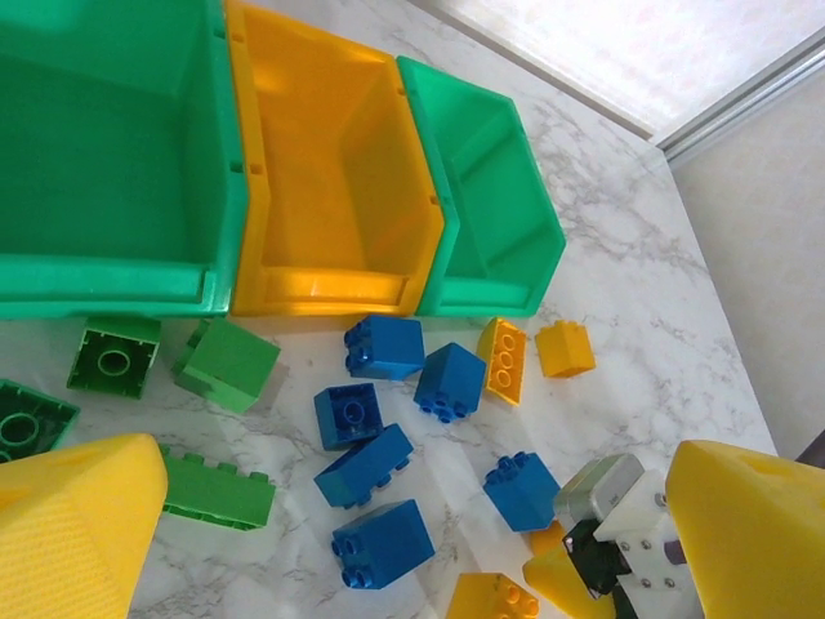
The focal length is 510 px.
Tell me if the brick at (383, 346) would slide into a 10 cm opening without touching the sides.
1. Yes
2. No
1. Yes
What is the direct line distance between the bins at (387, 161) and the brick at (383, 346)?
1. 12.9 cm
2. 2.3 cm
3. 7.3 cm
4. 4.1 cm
1. 12.9 cm
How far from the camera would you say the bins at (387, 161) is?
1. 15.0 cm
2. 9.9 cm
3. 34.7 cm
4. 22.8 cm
3. 34.7 cm
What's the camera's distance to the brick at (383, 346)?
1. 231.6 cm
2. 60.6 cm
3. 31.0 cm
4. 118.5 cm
3. 31.0 cm
